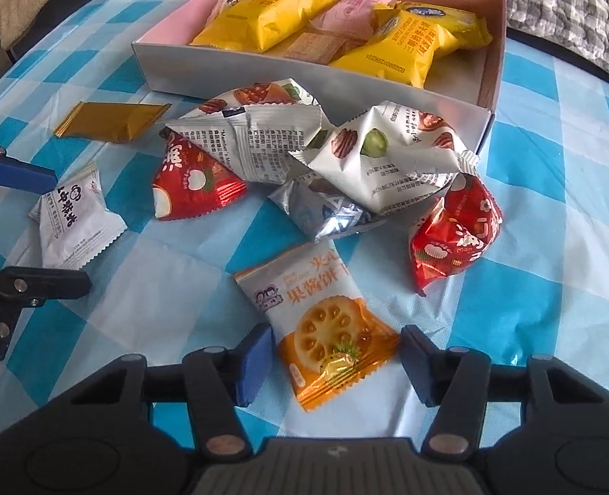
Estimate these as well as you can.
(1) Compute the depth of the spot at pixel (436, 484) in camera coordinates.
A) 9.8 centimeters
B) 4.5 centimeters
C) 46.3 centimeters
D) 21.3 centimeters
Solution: B
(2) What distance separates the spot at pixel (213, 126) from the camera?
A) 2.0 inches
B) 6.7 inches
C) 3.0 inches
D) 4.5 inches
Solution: B
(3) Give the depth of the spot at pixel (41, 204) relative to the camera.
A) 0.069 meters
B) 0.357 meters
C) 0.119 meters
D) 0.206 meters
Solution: D
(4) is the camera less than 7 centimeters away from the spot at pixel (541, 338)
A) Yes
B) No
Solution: B
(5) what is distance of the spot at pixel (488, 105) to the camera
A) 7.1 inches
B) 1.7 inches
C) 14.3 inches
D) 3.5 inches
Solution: A
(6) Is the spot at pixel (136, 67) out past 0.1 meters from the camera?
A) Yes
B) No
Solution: A
